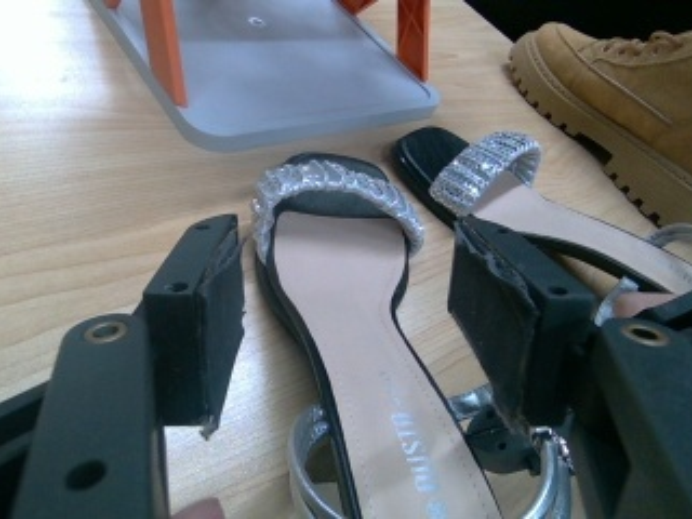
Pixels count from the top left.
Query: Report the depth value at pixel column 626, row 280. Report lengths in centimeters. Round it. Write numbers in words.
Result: thirty centimetres
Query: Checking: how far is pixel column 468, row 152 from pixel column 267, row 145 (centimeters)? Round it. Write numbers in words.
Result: thirteen centimetres
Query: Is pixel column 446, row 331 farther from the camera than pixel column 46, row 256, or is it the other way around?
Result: pixel column 446, row 331
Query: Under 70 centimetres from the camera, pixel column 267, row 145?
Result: yes
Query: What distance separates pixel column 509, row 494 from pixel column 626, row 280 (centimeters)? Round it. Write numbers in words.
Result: sixteen centimetres
